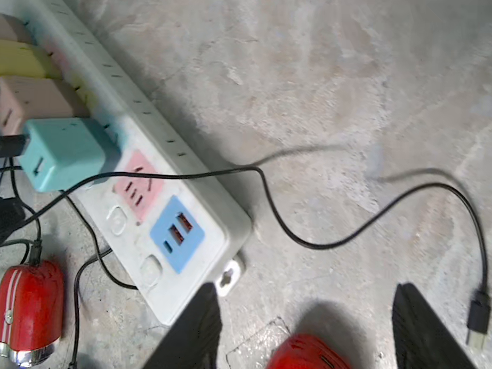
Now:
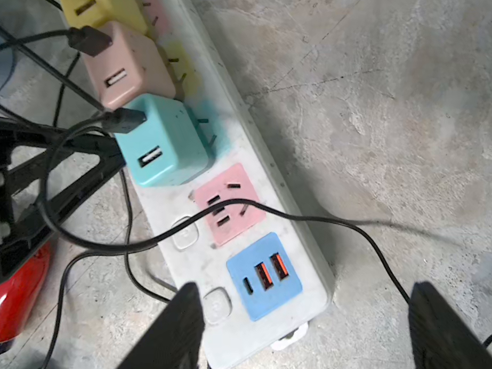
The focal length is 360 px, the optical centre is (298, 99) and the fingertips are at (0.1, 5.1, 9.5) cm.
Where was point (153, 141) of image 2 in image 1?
[37, 153]
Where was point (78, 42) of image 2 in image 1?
out of view
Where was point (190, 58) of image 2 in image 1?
[85, 80]
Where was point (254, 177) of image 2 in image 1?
[149, 155]
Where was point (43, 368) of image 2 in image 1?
[73, 361]
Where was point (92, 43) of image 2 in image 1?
out of view
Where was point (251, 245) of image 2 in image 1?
[162, 212]
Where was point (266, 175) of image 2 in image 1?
[157, 150]
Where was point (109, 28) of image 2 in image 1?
out of view
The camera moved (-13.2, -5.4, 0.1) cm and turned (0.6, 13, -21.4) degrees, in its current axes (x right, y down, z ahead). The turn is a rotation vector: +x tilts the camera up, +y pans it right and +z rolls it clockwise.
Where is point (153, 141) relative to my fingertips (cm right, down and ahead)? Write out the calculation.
In image 1: (37, 153)
Lens distortion: small
Corrected for the turn = (37, 153) rotated by (-0.6, -13, 21.4) degrees = (-117, 30)
Shift in x = -117 - 153 = -270 px
Pixels from centre = -117 - 298 = -415 px
Depth = (focal length * move right - pixels from centre * move ahead) / shift = (360 * (-13.2) - (-415) * 0.1) / (-270) = (-4752 - (-41.5)) / (-270) = -4710.5 / (-270) = 17.4 cm
Right of the camera = (x - centre x) * depth / focal length = (153 - 298) * 17.4 / 360 = -7.0 cm
Down from the camera = (y - centre y) * depth / focal length = (141 - 99) * 17.4 / 360 = 2.0 cm
From the fingertips = (right, down, depth) - fingertips = (-7.0, 2.0, 17.4) - (0.1, 5.1, 9.5) = (-7.1, -3.1, 7.9) cm
Between the fingers? no
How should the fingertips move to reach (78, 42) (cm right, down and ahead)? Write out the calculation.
In image 1: out of view, so can't triangulate
Depth by eye ~ 17.6 cm
Right of the camera ~ -10.8 cm
Down from the camera ~ -2.6 cm
From the fingertips = (right, down, depth) - fingertips = (-10.8, -2.6, 17.6) - (0.1, 5.1, 9.5) = (-10.9, -7.7, 8.1) cm
Between the fingers? no
